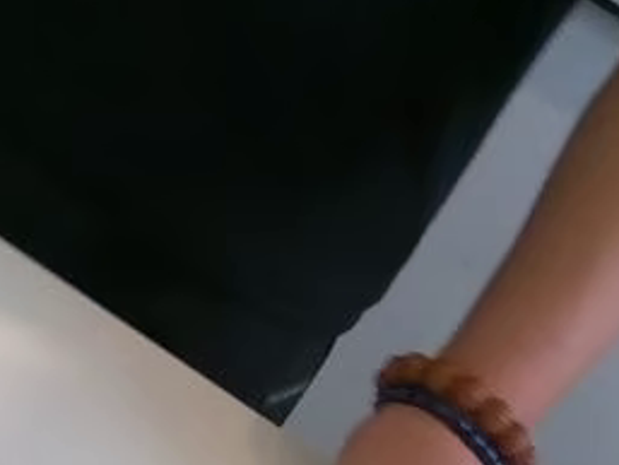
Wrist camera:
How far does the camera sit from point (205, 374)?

57.6 cm

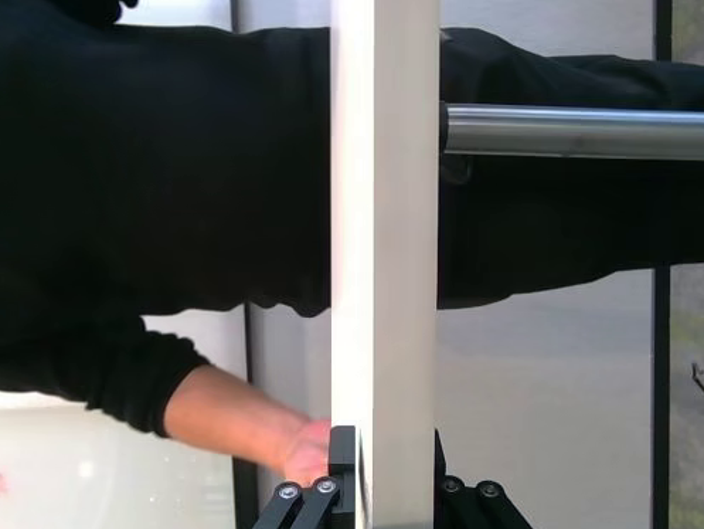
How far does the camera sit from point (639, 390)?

135.7 cm

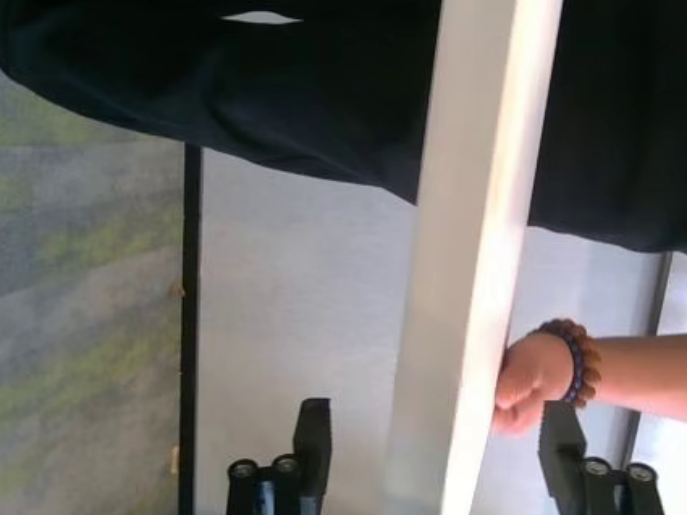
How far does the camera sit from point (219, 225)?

142.9 cm

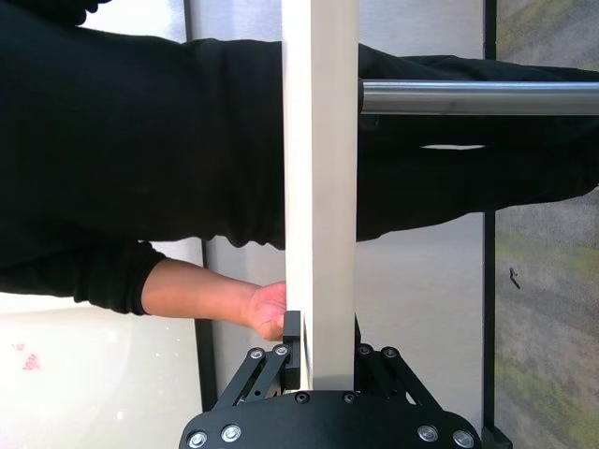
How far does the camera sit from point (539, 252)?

109.3 cm

